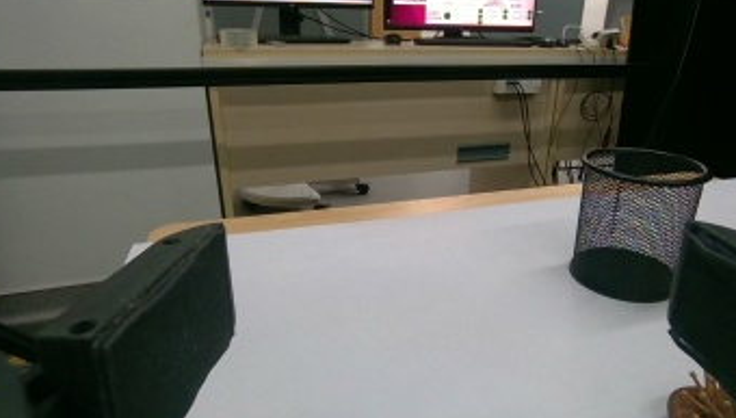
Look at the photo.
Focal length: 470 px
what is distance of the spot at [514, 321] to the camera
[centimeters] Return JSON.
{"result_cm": 32}
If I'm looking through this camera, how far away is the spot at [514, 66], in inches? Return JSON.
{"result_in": 49}
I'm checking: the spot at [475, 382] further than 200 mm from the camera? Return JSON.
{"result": true}
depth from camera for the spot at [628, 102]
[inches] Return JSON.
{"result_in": 57}
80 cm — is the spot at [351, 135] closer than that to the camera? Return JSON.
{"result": false}
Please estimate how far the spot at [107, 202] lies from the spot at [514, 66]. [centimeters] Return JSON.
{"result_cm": 120}
